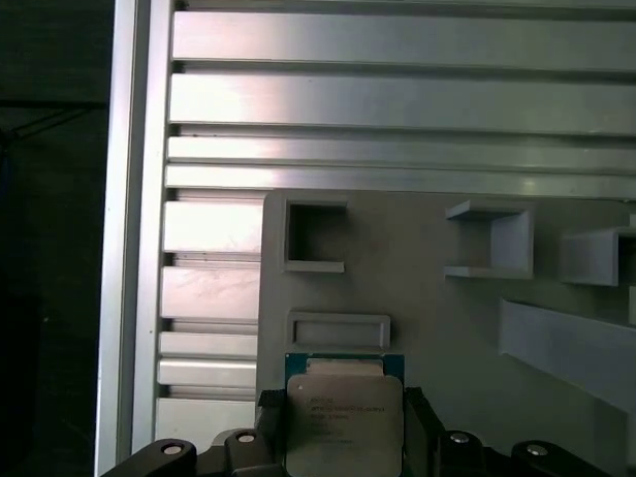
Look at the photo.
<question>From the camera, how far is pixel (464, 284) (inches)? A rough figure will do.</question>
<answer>9</answer>
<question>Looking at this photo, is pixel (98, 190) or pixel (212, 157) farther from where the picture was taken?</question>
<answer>pixel (98, 190)</answer>
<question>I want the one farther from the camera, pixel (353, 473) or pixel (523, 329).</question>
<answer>pixel (523, 329)</answer>
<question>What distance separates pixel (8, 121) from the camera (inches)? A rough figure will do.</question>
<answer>41</answer>
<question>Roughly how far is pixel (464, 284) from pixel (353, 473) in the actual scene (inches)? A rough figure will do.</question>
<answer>5</answer>
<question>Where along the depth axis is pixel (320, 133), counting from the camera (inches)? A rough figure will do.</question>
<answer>10</answer>
